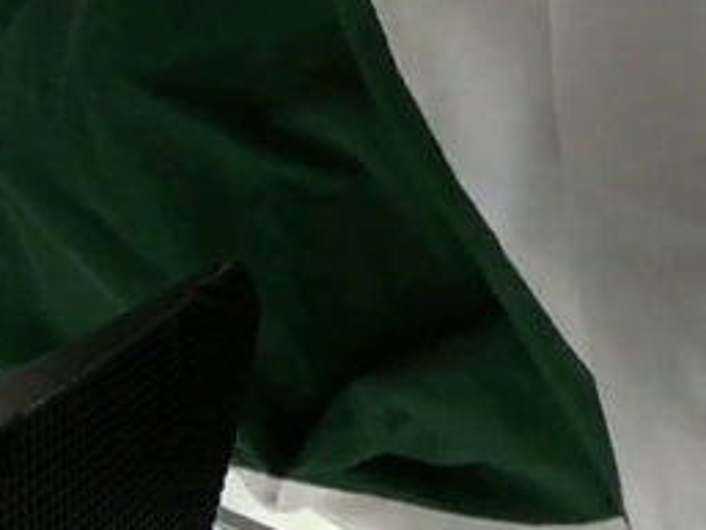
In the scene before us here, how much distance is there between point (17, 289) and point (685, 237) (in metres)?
0.19

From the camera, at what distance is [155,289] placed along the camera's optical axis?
0.21 meters

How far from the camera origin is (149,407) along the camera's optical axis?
0.403 feet

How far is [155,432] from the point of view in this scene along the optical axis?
12.5cm

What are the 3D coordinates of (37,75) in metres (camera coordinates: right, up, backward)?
(-0.062, 0.038, -0.228)

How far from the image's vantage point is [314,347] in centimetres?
20.7

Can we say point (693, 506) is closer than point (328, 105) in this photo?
Yes

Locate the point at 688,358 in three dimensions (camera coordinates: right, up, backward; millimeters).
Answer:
(46, -13, -146)

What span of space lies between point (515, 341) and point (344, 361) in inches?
1.41

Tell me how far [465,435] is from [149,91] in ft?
0.28

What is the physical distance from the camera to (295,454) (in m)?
0.21

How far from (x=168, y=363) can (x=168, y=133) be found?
3.30 inches

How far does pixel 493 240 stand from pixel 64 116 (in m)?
0.09

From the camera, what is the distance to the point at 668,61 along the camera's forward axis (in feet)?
0.44

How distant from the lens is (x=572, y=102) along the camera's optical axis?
14.1cm

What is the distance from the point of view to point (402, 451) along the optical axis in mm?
209

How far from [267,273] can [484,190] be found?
0.06m

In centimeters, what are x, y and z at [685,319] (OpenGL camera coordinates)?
(4.5, -0.8, -14.4)

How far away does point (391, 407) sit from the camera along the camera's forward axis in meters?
0.20
